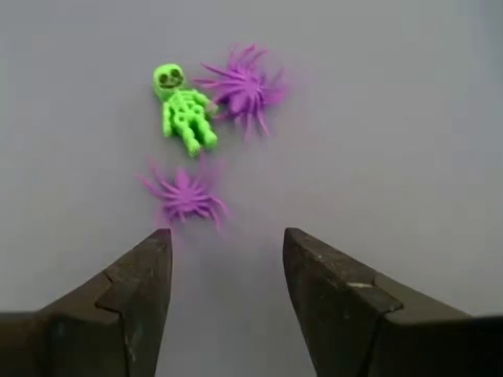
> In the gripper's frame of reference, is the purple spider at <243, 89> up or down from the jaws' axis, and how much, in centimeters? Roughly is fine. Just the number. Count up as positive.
5
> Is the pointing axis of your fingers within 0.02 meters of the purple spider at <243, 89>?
no
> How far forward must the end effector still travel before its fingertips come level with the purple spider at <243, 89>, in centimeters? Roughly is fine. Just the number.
3
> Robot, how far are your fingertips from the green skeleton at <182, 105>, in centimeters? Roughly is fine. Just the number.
5
